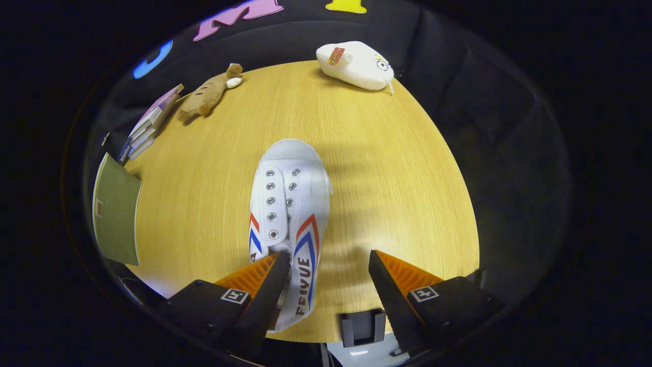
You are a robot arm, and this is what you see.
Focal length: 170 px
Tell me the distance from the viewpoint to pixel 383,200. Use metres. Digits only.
0.205

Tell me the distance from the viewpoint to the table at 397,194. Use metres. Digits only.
0.208

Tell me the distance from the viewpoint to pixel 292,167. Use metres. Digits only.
0.188

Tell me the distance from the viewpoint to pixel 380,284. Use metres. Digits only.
0.104

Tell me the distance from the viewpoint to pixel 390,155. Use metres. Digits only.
0.232

